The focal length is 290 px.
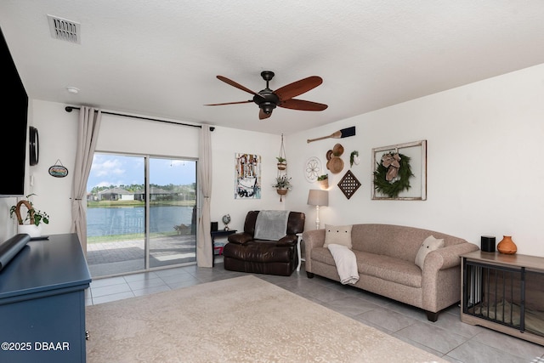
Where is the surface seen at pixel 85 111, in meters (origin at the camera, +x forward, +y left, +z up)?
(4.35, 2.76, 1.03)

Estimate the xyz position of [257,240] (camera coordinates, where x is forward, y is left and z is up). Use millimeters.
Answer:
(5395, 273, -1075)

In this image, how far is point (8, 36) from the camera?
246 cm

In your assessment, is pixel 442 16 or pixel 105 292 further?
pixel 105 292

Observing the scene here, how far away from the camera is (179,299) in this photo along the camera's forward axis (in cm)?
357

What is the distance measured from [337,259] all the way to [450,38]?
9.13ft

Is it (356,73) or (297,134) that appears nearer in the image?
(356,73)

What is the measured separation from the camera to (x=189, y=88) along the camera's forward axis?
3676mm

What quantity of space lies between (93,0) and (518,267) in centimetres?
404

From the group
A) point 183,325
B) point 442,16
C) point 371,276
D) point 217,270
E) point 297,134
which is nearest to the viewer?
point 442,16

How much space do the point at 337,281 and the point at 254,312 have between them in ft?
5.40

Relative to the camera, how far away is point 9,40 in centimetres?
251

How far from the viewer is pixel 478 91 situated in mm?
3428

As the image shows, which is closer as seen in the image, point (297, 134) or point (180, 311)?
point (180, 311)

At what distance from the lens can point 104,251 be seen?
4758 mm

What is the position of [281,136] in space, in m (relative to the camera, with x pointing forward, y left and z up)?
(6.56, -0.22, 1.00)

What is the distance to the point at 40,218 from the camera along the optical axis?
9.34 feet

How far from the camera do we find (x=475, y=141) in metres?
3.46

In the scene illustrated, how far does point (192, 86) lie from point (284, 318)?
2850 millimetres

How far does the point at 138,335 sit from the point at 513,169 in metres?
4.12

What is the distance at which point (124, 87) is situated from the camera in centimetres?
366

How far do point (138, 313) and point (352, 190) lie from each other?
354cm

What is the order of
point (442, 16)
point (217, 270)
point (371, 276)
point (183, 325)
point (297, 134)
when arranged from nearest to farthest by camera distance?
point (442, 16) < point (183, 325) < point (371, 276) < point (217, 270) < point (297, 134)
